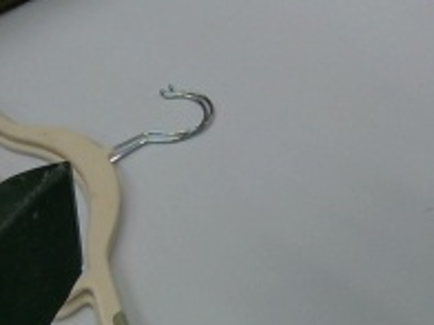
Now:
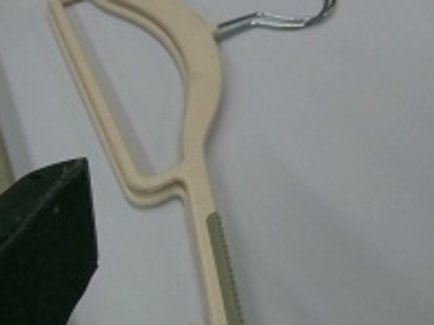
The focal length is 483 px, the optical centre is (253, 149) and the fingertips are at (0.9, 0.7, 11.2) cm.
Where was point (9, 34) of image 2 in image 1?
out of view
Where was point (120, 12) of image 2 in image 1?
[27, 150]
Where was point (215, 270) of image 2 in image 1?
out of view
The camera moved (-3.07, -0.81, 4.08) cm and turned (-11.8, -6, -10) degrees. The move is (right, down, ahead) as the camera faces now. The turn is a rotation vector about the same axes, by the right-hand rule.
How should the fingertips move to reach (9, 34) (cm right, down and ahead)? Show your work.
Match in image 1: out of view, so can't triangulate
Estimated depth ≈ 27.3 cm
Right of the camera = (x − centre x) × depth ÷ focal length = (9 − 253) × 27.3 ÷ 483 = -13.8 cm
Down from the camera = (y − centre y) × depth ÷ focal length = (34 − 149) × 27.3 ÷ 483 = -6.5 cm
From the fingertips = (right, down, depth) − fingertips = (-13.8, -6.5, 27.3) − (0.9, 0.7, 11.2) = (-14.7, -7.2, 16.1) cm
Between the fingers? no
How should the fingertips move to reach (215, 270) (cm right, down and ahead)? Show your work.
Match in image 1: out of view, so can't triangulate
Estimated depth ≈ 19.2 cm
Right of the camera = (x − centre x) × depth ÷ focal length = (215 − 253) × 19.2 ÷ 483 = -1.5 cm
Down from the camera = (y − centre y) × depth ÷ focal length = (270 − 149) × 19.2 ÷ 483 = 4.8 cm
From the fingertips = (right, down, depth) − fingertips = (-1.5, 4.8, 19.2) − (0.9, 0.7, 11.2) = (-2.4, 4.1, 8.0) cm
Between the fingers? no
